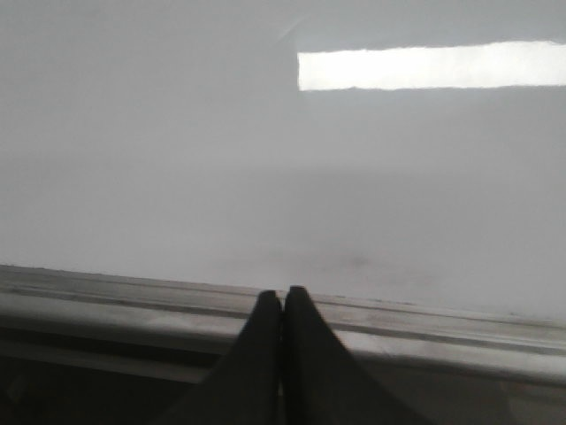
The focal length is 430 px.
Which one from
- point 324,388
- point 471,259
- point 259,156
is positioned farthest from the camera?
point 259,156

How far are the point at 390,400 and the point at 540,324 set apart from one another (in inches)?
4.09

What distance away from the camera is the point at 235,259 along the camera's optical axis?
168 millimetres

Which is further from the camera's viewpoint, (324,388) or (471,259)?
(471,259)

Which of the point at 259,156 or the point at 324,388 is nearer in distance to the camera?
the point at 324,388

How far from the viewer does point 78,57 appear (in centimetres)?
19.4

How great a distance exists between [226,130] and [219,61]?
30 mm

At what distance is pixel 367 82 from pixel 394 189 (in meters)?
0.043

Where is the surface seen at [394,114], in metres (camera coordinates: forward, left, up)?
(0.165, -0.041, 0.034)

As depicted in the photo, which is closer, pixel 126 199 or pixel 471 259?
pixel 471 259

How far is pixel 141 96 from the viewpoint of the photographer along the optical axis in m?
0.186

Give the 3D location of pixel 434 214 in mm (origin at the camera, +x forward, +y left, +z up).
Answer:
(156, -53, -4)

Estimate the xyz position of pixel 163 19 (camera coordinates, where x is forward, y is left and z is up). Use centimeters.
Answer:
(18.9, 5.3, 7.9)

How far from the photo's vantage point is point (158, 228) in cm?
17.5

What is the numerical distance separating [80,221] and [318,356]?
5.46 inches

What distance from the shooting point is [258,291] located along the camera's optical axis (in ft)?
0.536

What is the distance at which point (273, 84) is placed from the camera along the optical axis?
17.5cm

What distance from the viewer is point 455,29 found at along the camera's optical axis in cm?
16.5

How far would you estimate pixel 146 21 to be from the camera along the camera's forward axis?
19.1cm

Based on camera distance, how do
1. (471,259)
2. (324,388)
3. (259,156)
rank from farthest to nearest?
(259,156)
(471,259)
(324,388)

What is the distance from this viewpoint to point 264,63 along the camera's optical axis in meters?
0.177

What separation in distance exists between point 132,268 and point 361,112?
0.109 meters
